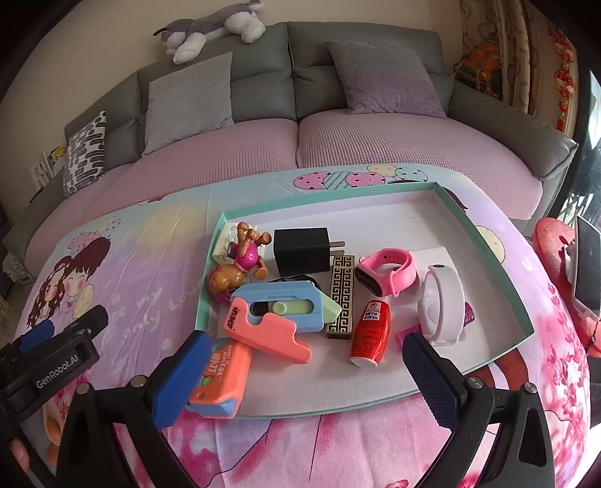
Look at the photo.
distance the tray at pixel [471, 232] and the point at [131, 186]
A: 1.232 m
B: 0.782 m
C: 0.497 m
D: 0.315 m
=> B
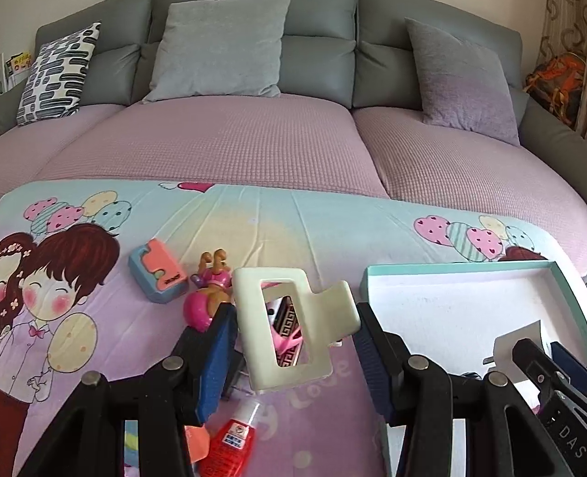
distance the cream hair clip at pixel [289, 326] and the point at [197, 303]
A: 0.112 m
B: 0.073 m
=> B
